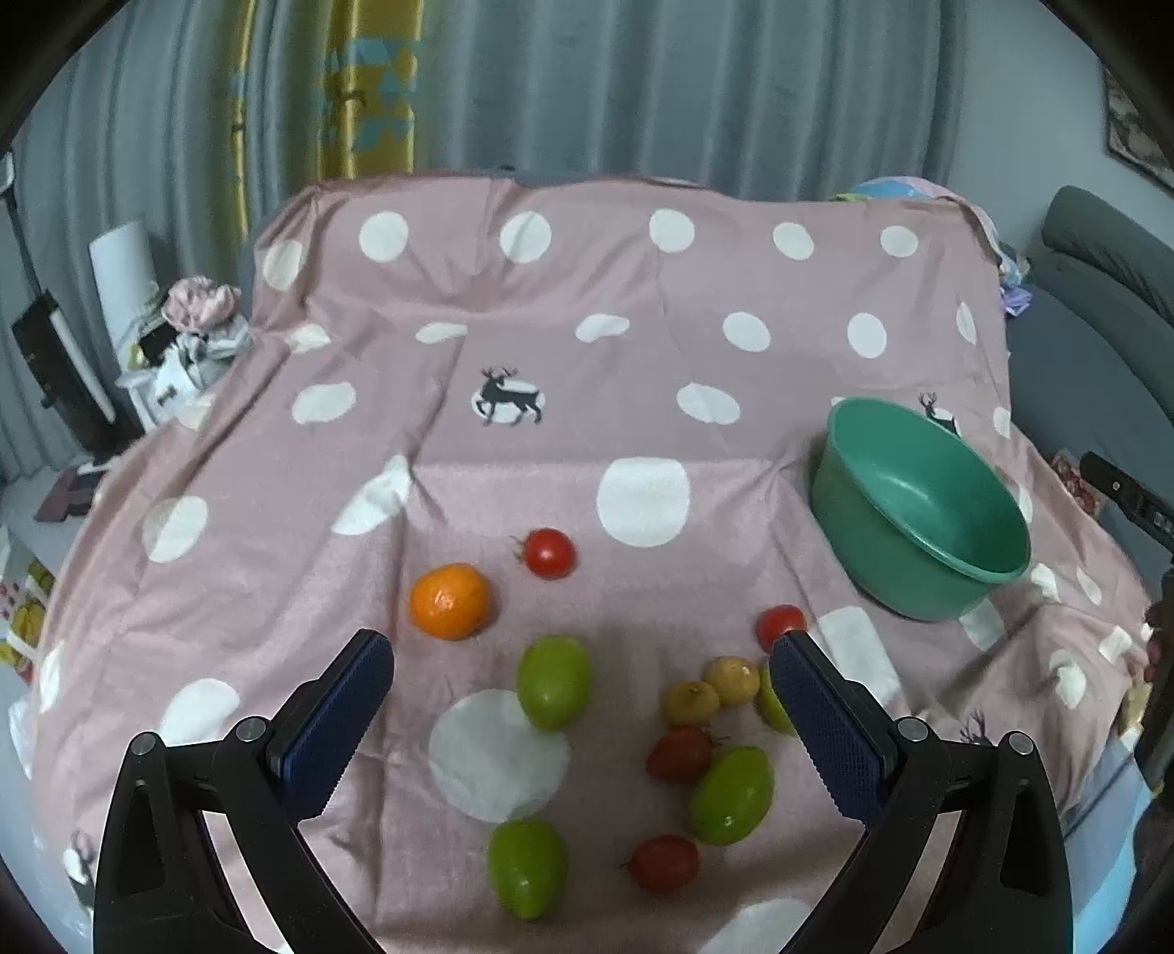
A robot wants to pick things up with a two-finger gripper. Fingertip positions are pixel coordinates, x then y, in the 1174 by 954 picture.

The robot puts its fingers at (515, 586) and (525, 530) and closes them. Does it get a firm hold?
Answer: No

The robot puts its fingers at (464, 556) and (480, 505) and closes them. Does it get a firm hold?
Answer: No

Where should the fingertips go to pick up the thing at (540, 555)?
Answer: [[507, 552], [589, 558]]

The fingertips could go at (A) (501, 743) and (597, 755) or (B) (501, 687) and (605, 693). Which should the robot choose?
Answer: B

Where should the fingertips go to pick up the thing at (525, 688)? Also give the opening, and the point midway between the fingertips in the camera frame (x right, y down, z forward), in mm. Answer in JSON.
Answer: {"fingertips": [[497, 686], [609, 695]], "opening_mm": 56, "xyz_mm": [-15, 96, 212]}

